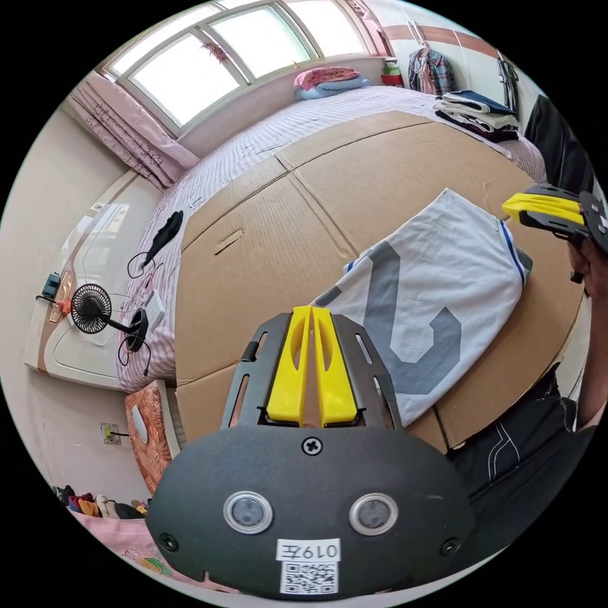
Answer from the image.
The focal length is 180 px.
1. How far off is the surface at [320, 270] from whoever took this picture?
Around 311 mm.
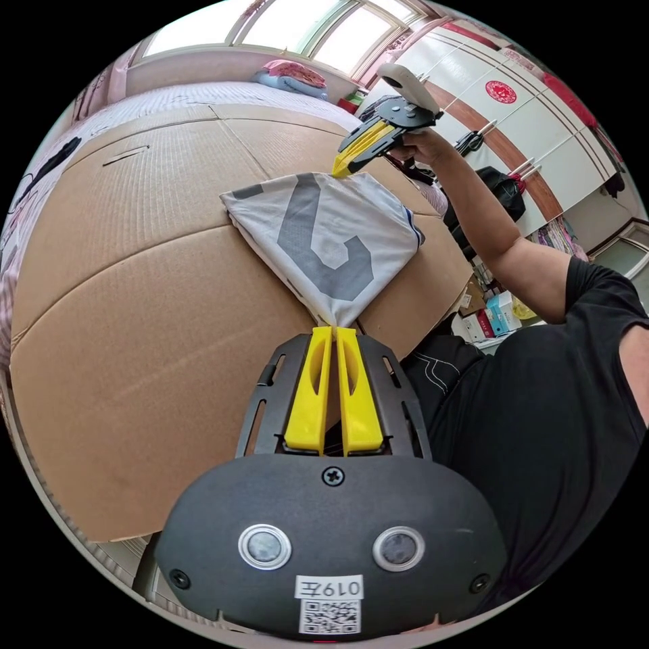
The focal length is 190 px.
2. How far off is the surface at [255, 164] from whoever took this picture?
Around 256 mm.
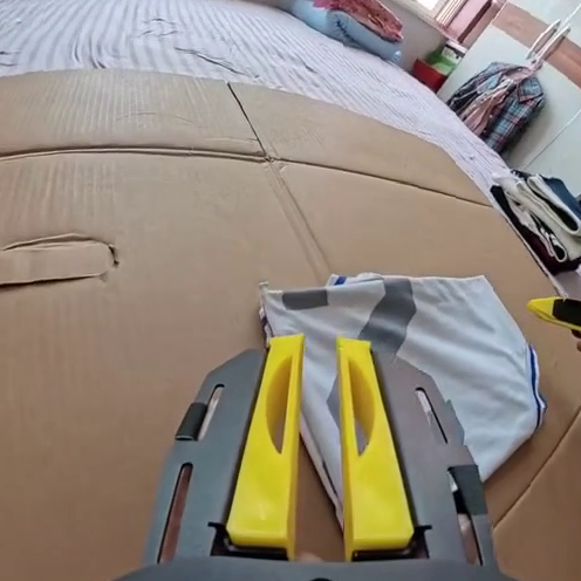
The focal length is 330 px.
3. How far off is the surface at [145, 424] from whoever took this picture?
Around 188 mm.
